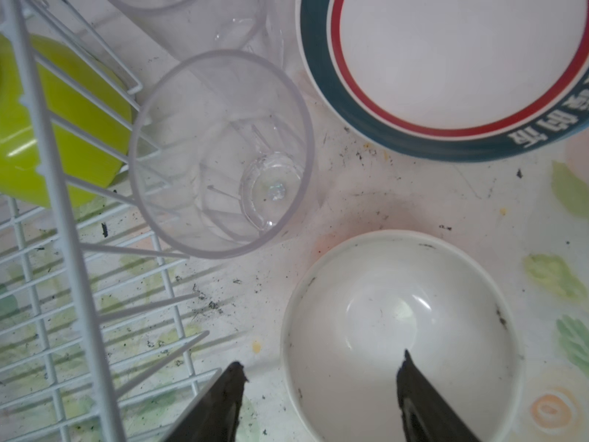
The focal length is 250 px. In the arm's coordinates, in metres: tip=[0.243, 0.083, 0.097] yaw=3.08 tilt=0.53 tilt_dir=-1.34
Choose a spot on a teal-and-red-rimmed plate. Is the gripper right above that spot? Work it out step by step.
Teal-and-red-rimmed plate: pixel (464, 65)
Where the gripper would land: (337, 312)
Gap right in the image ≈ 0.077 m
Gap up in the image ≈ 0.145 m
Image right, in the arm's axes = (cos(yaw), sin(yaw)) = (cos(3.08), sin(3.08)) = (-0.998, 0.062)
Image up, in the arm's axes = (-sin(yaw), cos(yaw)) = (-0.062, -0.998)
Move = gap right × image right + gap up × image up = 0.077 × (-0.998, 0.062) + 0.145 × (-0.062, -0.998) = (-0.086, -0.140) m
Target = tip + move = (0.243, 0.083) + (-0.086, -0.140) = (0.157, -0.057) m
Length of the move = √((-0.086)² + (-0.140)²) = 0.164 m
Lined up (within 0.02 m)? 0.164 ≥ 0.02, so no
